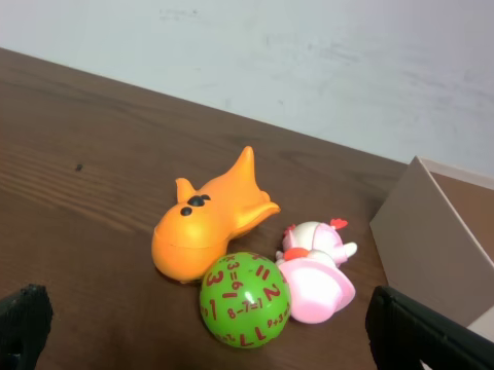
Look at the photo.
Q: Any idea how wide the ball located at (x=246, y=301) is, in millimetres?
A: About 61 millimetres.
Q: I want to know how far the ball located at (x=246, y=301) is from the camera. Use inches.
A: It's roughly 8.4 inches from the lens.
